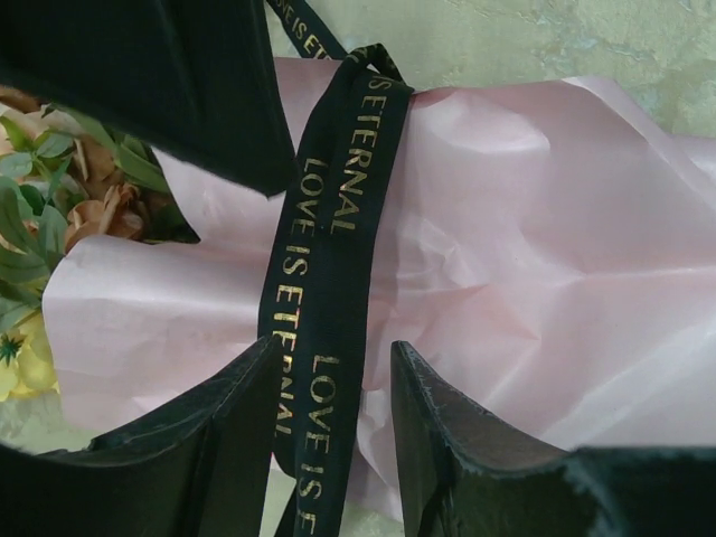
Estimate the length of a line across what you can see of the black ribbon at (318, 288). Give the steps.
Actual size ≈ 3.9 cm
Edge pixels: (265, 280), (368, 297)
Size in pixels = √((368 - 265)² + (297 - 280)²) = 104 px
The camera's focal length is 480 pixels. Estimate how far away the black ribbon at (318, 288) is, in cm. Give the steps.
Distance from the camera = focal length × actual size / size in pixels = 480 × 3.9 / 104 = 18.0 cm
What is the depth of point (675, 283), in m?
0.16
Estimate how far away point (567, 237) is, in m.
0.18
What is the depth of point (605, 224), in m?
0.17
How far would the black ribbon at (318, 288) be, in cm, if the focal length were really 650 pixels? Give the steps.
Distance from the camera = focal length × actual size / size in pixels = 650 × 3.9 / 104 = 24.4 cm
